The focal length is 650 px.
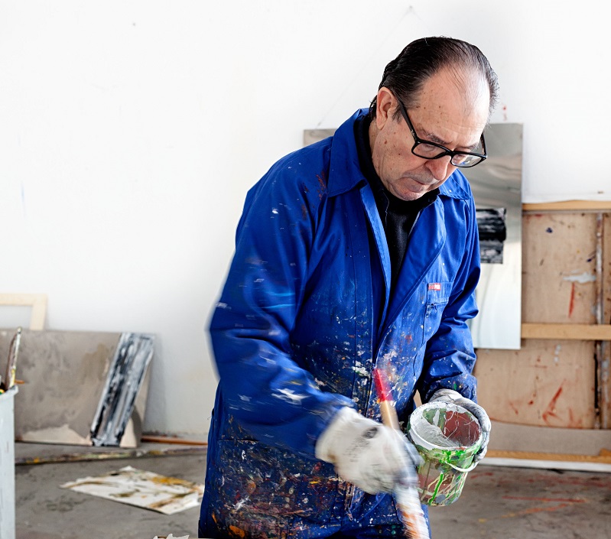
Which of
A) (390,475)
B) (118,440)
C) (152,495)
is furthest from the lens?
(118,440)

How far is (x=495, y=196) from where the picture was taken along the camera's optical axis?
3658 mm

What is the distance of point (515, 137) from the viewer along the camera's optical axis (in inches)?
143

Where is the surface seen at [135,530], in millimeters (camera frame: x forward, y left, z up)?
(3045, 794, -1224)

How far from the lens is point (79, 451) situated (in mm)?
3949

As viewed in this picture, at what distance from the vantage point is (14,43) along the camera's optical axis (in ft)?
13.6

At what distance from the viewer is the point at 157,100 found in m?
4.02

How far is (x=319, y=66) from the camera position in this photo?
3830 millimetres

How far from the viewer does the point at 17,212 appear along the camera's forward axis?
4277mm

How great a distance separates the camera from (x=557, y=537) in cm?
301

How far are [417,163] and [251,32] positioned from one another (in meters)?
2.86

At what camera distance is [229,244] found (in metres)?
4.03

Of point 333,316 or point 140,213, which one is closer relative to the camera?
point 333,316

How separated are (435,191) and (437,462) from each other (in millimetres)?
597

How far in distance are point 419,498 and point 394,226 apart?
60cm

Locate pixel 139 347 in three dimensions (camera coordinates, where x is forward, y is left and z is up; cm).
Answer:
(410, 104, -49)

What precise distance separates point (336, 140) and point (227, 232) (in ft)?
8.70

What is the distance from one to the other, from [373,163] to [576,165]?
8.76ft

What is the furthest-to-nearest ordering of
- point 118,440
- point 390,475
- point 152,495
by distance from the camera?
point 118,440, point 152,495, point 390,475

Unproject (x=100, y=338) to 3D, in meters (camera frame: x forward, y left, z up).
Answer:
(4.15, 1.31, -0.44)

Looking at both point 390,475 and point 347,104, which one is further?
point 347,104

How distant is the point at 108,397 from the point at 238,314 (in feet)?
10.2

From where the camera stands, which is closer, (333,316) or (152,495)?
(333,316)
